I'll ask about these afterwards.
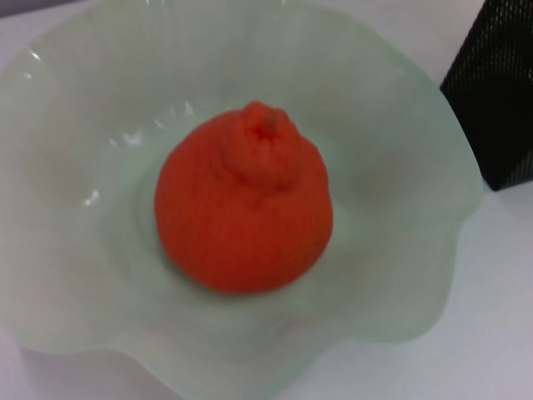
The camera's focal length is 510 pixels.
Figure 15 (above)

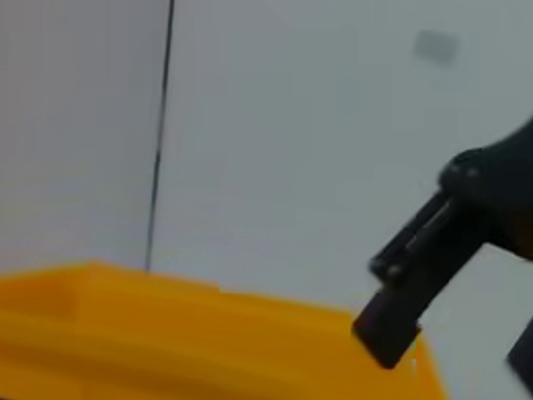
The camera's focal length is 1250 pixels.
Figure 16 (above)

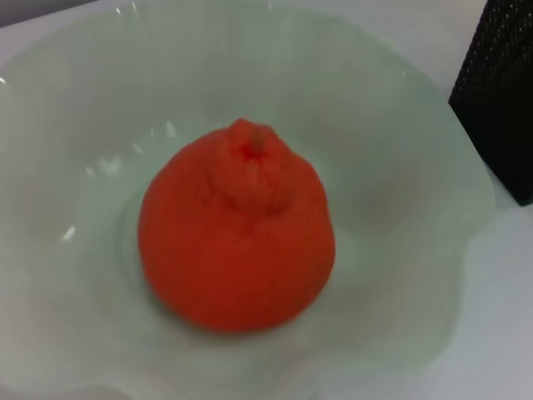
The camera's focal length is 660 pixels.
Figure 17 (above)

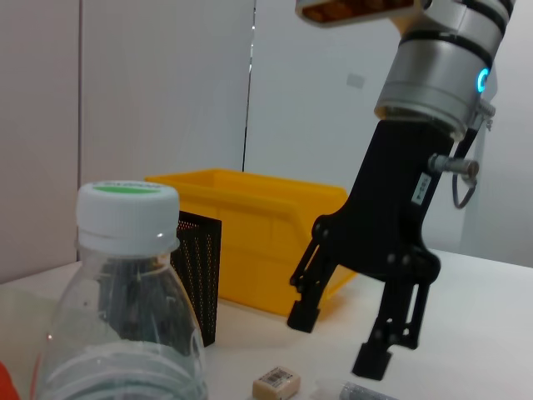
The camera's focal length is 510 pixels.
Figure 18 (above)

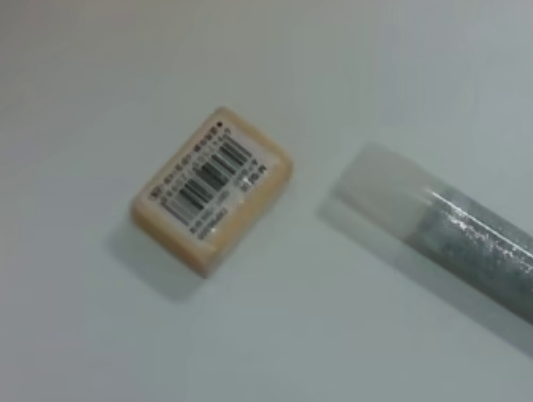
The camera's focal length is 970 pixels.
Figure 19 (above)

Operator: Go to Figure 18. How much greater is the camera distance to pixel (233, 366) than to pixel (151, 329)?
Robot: roughly 9.8 inches
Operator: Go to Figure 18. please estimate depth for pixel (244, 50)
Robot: roughly 35.6 inches
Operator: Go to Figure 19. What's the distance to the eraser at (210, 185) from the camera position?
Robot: roughly 8.5 inches
